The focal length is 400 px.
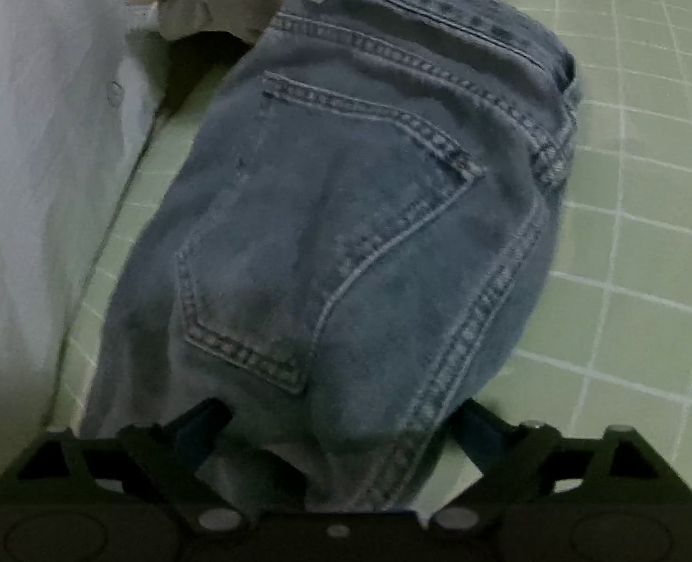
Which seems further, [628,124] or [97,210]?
[97,210]

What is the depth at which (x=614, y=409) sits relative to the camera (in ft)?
0.41

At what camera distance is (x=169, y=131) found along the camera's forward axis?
399mm

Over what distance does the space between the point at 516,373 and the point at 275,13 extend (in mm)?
251

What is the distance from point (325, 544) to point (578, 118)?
0.23m

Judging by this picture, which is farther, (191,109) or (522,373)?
(191,109)

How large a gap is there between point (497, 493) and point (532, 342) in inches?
4.10

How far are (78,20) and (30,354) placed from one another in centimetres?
31.7

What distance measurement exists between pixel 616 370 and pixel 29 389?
423 millimetres

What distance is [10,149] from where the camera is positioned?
0.767ft

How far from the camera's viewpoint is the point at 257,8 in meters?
0.22

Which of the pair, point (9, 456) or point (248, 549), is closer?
point (248, 549)

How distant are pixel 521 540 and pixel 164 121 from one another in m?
0.49

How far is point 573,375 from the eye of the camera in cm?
13.7

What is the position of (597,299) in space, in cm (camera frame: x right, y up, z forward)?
(10.4, -0.7, 14.4)

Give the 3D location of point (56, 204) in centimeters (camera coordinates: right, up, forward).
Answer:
(-25.8, 7.2, 29.1)

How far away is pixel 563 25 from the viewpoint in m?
0.21

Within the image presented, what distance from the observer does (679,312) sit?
124 millimetres

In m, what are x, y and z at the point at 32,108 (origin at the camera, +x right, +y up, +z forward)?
(-0.266, 0.153, 0.246)

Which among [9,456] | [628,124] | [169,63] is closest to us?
[628,124]

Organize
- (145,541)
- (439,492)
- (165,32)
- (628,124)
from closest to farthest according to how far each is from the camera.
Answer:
(145,541) < (439,492) < (628,124) < (165,32)

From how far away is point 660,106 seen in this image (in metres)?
0.16

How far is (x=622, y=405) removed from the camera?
123mm
